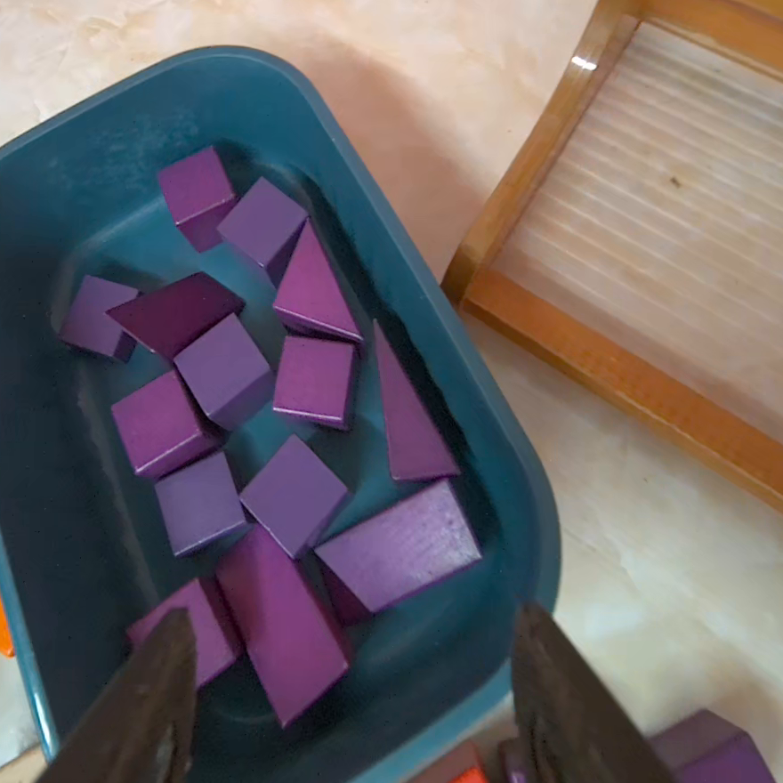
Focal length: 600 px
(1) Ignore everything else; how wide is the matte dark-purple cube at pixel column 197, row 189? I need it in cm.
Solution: 2.9 cm
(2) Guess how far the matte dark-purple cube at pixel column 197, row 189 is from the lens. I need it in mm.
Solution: 269 mm
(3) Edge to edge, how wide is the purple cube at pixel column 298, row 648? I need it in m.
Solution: 0.031 m
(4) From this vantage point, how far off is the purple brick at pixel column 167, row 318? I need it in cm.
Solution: 25.2 cm
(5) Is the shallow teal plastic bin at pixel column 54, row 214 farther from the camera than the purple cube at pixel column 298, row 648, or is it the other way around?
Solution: the shallow teal plastic bin
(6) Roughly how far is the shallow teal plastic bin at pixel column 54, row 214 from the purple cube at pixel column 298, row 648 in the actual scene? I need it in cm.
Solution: 19.9 cm
